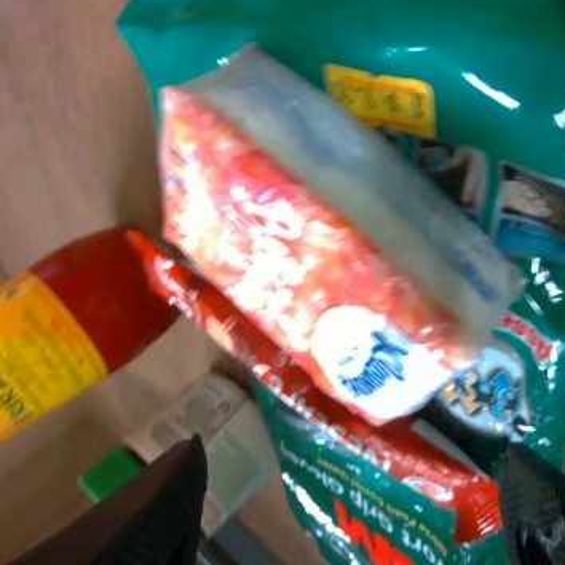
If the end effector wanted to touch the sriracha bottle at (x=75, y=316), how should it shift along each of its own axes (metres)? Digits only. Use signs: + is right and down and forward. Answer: -0.115, 0.033, 0.114
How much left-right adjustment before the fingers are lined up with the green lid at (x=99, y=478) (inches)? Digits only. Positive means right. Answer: -4.6
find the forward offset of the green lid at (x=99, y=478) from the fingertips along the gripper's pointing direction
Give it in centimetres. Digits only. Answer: 10.2
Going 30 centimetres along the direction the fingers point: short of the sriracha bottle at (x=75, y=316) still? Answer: No.
